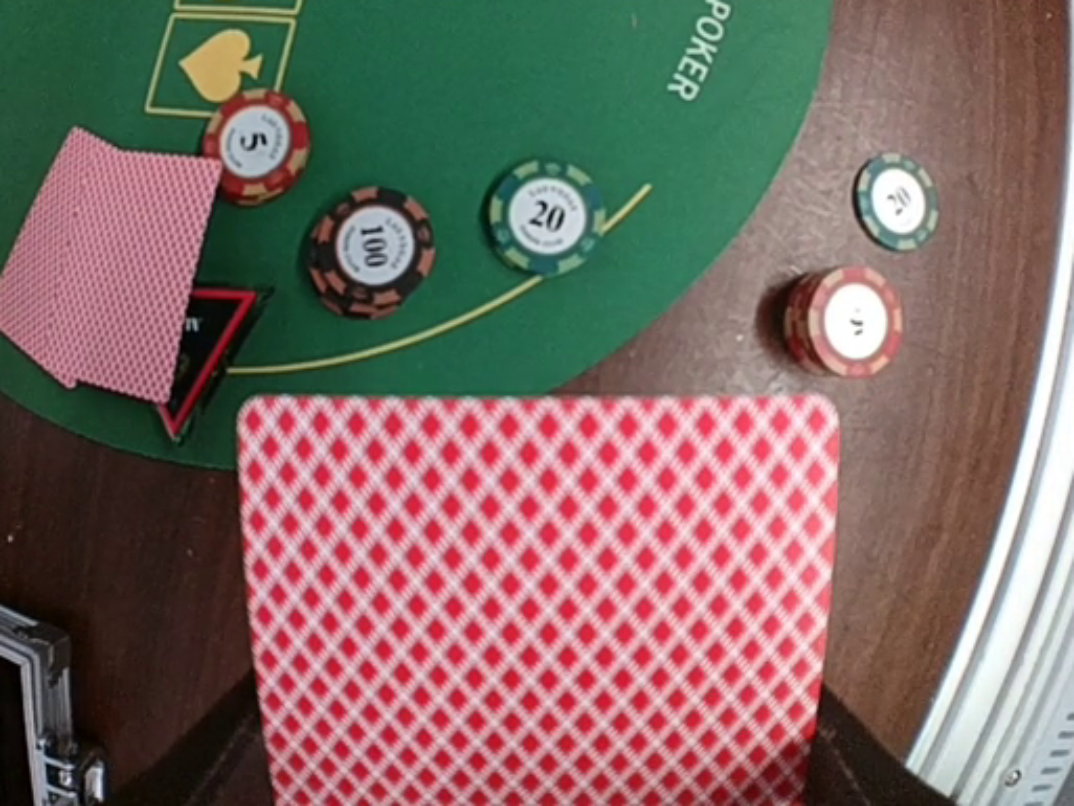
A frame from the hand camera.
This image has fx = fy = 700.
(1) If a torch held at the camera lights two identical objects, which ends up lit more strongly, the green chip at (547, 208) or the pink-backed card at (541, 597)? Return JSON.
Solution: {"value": "the pink-backed card"}
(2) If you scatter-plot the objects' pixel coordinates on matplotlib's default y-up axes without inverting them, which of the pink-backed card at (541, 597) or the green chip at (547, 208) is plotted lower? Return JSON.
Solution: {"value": "the green chip"}
